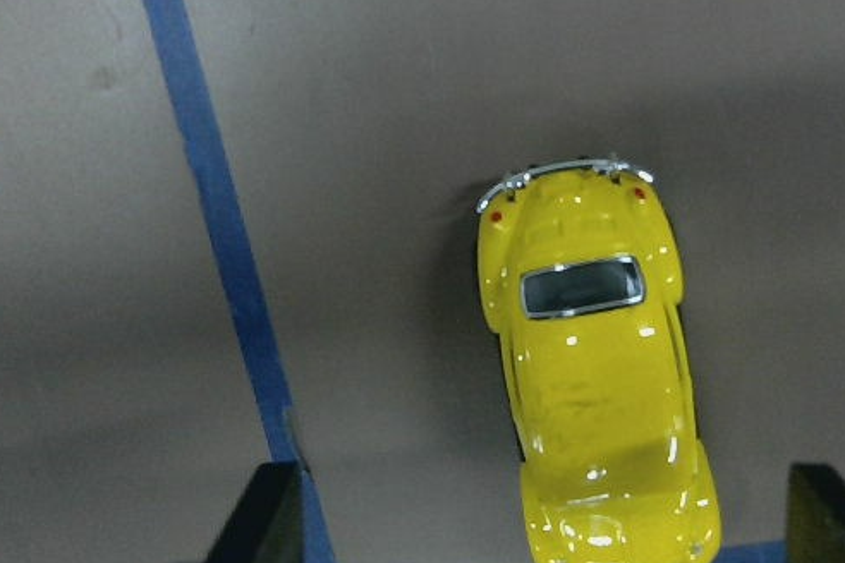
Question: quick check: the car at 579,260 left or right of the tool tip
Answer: Right.

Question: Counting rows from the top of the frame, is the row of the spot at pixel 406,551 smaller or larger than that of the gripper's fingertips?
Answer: Larger.

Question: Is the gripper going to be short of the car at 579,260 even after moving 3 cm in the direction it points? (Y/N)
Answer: N.

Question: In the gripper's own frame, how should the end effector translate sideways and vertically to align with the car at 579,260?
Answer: Right: 1.0 cm, then up: 4.2 cm.

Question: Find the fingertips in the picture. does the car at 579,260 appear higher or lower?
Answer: Higher.

